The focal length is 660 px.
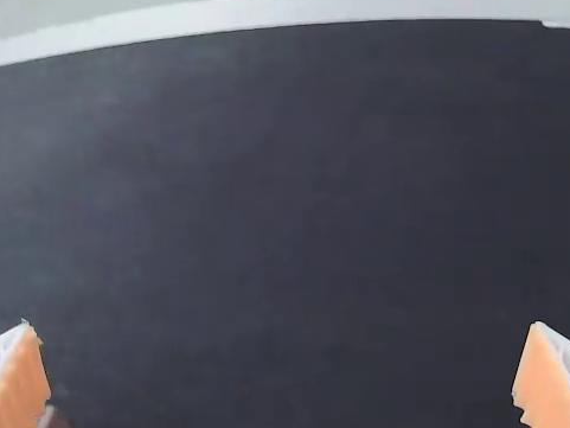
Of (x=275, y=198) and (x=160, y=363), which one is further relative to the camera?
(x=275, y=198)

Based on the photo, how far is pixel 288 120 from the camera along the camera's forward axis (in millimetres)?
694

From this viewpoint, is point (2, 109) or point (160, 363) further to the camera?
point (2, 109)

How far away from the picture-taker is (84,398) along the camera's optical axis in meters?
0.458

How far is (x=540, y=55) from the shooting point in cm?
73.7

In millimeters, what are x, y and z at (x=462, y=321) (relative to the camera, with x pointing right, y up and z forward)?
(130, -78, 457)

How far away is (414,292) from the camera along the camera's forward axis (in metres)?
0.487

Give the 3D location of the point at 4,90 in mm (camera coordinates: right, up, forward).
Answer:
(-435, 197, 916)

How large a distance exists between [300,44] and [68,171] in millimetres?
346

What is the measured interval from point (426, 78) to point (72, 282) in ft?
1.458

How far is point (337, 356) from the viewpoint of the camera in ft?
1.492

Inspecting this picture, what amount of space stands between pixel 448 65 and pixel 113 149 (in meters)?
0.402

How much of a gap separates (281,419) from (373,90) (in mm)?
417

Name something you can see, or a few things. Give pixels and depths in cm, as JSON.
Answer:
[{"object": "mat", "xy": [276, 157], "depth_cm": 64.5}]

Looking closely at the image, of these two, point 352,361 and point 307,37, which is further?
point 307,37

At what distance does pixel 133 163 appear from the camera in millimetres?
683

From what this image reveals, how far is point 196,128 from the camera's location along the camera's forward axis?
71.1 centimetres

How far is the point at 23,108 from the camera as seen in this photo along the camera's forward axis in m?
0.849
